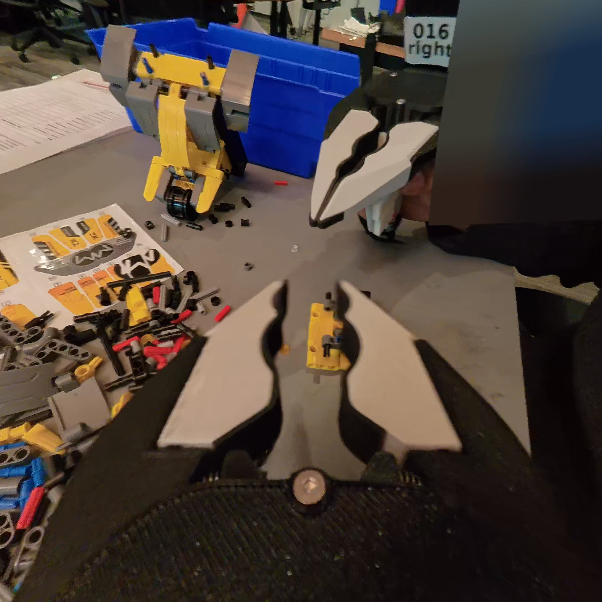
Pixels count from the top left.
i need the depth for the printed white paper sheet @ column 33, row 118 41.0 centimeters
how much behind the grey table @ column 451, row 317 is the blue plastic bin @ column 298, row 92 6.0 centimeters
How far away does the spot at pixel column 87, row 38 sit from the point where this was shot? 302.5 centimeters
